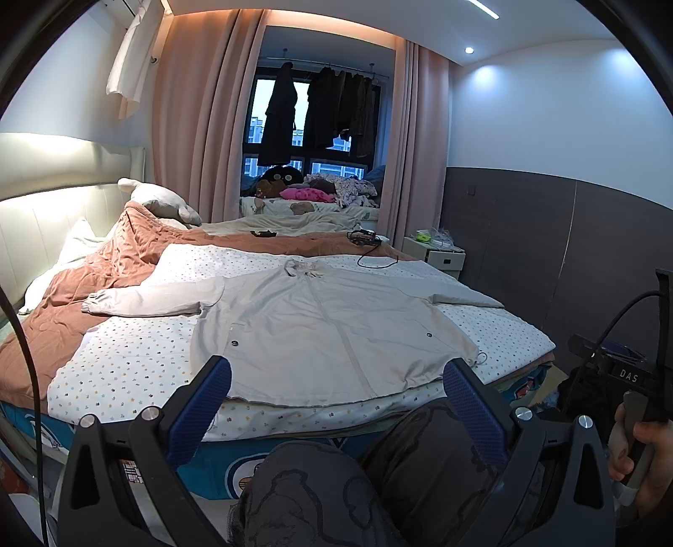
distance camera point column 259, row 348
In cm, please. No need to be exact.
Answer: roughly 50 centimetres
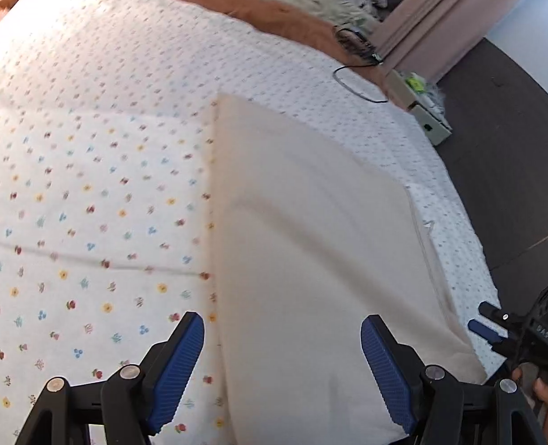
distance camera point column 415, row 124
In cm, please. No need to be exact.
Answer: roughly 82 centimetres
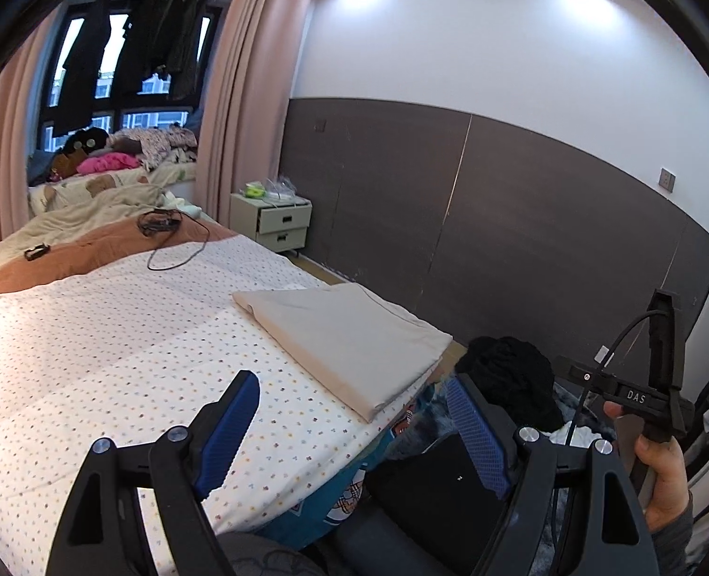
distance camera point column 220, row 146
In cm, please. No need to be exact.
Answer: roughly 157 centimetres
